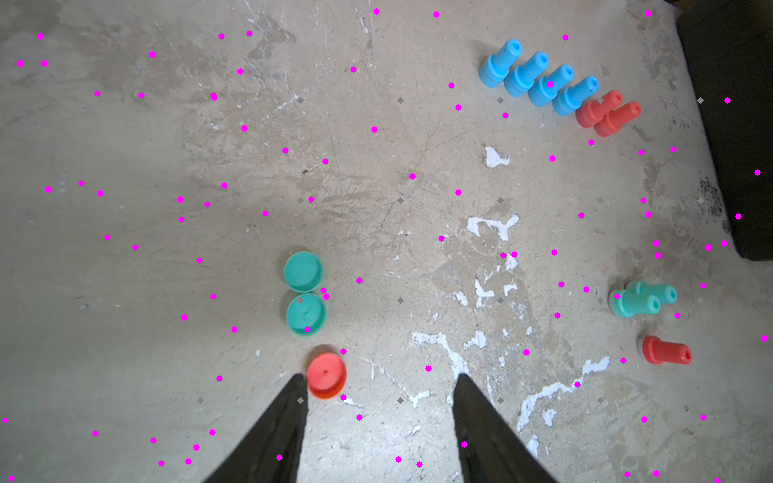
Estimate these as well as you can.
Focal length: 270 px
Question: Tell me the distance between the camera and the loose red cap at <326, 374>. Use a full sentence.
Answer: From the viewpoint of this photo, the loose red cap at <326, 374> is 7.2 inches away.

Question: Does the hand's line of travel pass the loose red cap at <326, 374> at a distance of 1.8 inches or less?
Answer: No

